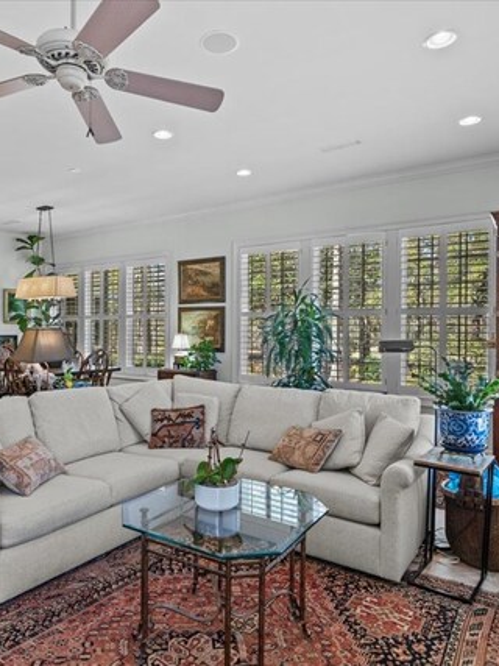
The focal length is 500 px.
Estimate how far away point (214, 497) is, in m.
2.371
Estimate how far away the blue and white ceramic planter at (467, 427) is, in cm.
276.6
